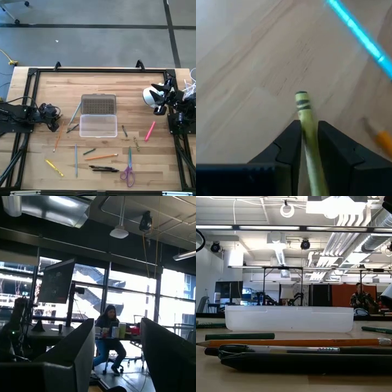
Prompt: You're looking through the wrist camera. How would you move to aim straight at the yellow-green pencil at pixel x=306, y=122, in inches? Return JSON. Use signs: + is right and down.
Response: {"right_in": -0.1, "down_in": -0.2}

